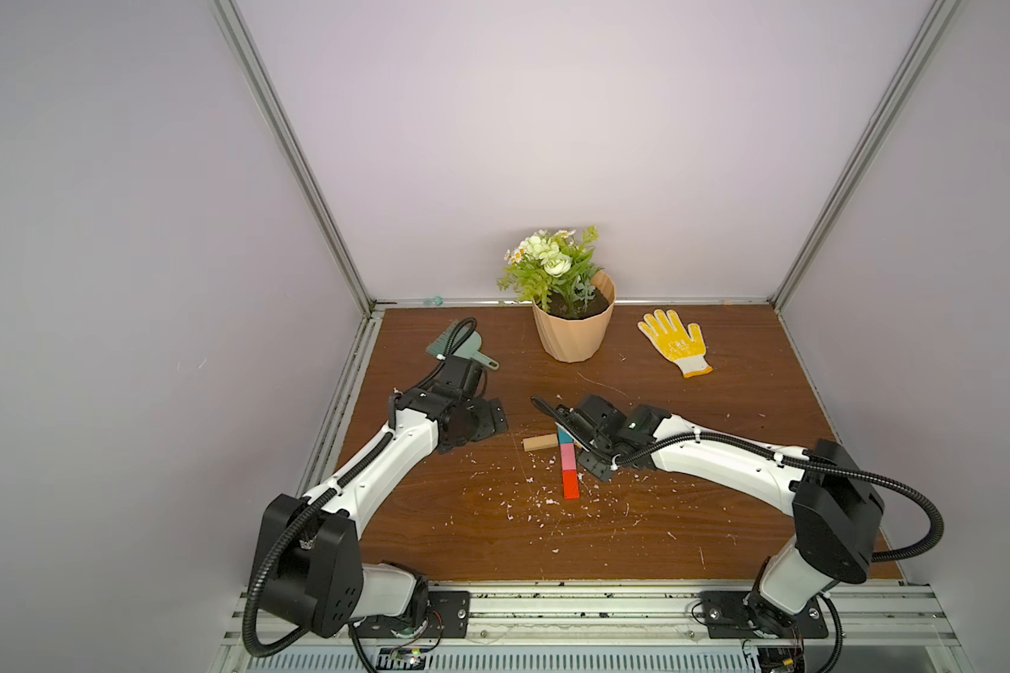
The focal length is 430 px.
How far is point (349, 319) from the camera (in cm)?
120.2
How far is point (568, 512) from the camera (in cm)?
86.1
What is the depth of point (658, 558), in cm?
81.1
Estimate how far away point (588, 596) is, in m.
0.78
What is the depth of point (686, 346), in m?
1.13
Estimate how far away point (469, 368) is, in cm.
69.7
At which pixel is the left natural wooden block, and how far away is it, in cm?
(529, 443), 94.5 cm
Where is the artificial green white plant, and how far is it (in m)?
(562, 276), 0.875 m
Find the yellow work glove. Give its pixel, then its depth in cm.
(687, 349), 112.2 cm
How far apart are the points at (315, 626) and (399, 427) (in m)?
0.22
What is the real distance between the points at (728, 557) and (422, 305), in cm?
98.3
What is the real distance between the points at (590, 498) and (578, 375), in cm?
30.7
